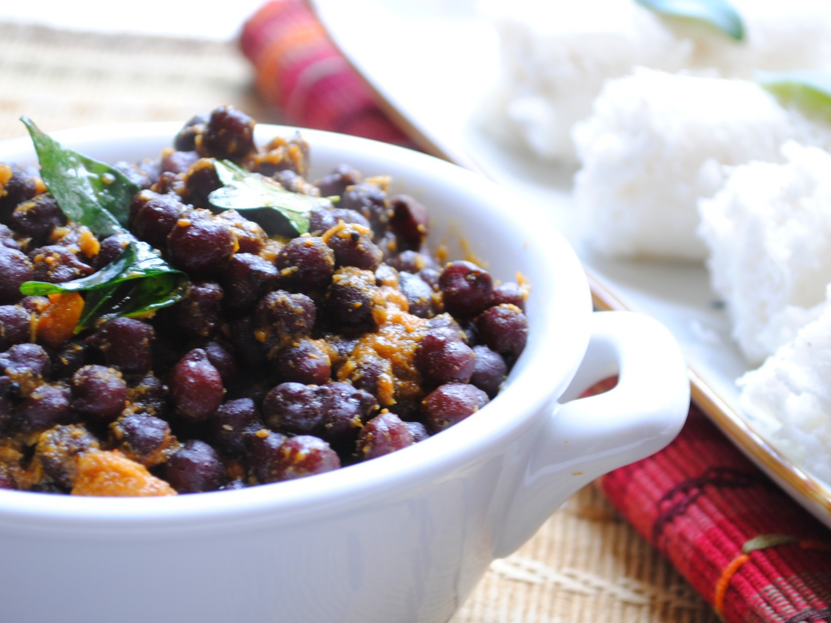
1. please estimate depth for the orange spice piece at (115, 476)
Approx. 24.0 cm
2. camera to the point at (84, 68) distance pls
Approx. 51.4 cm
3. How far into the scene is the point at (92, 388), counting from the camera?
Approx. 24.9 cm
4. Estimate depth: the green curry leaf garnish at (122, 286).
Approx. 26.3 cm
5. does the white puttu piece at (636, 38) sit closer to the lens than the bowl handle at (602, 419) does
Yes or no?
No
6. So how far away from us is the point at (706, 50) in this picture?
Approx. 46.9 cm
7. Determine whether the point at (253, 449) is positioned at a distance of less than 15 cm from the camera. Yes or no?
No
